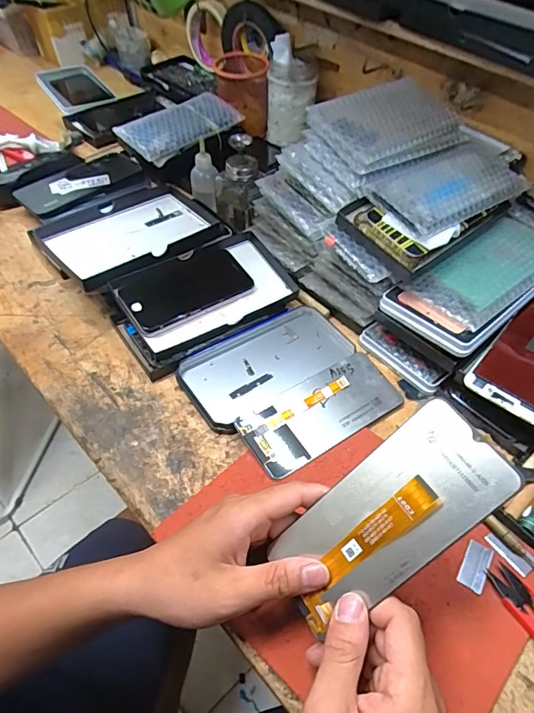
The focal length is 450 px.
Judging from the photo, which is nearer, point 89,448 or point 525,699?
point 525,699

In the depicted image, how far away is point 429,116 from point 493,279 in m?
0.195

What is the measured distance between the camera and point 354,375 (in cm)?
45.0

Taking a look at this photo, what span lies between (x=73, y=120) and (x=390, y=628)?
0.841 metres

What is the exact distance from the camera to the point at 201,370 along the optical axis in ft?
1.537

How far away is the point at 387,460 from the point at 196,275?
0.318m

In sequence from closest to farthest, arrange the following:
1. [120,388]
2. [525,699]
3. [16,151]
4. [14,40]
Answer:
[525,699]
[120,388]
[16,151]
[14,40]

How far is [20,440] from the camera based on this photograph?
114.9cm

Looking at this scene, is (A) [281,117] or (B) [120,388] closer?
(B) [120,388]

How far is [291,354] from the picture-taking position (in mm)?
487

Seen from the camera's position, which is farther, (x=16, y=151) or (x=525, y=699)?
(x=16, y=151)

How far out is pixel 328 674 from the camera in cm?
23.4

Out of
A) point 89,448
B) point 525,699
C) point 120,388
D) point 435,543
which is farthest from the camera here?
point 120,388

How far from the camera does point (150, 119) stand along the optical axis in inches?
26.84

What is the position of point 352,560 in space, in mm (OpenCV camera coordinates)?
(54, 129, 274)

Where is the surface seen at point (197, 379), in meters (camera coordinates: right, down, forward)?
(-0.070, 0.025, 0.459)

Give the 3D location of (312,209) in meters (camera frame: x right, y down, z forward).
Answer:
(0.047, -0.149, 0.486)

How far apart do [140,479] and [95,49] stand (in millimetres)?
863

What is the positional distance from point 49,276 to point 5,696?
1.431 ft

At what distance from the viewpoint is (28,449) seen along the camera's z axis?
1141 mm

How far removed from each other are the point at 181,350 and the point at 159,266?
0.101 meters

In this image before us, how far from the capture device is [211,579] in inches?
10.59

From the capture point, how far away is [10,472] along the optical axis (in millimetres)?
1101
